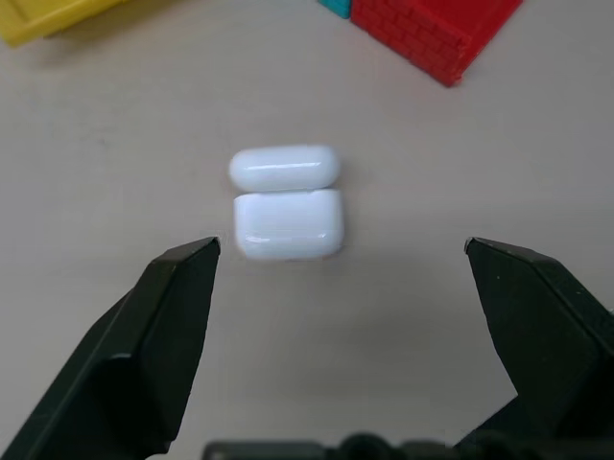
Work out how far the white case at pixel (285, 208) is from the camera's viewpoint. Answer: Approx. 175mm.
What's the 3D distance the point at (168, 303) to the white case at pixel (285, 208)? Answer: Approx. 112mm.
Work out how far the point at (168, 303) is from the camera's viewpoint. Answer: Approx. 67mm.
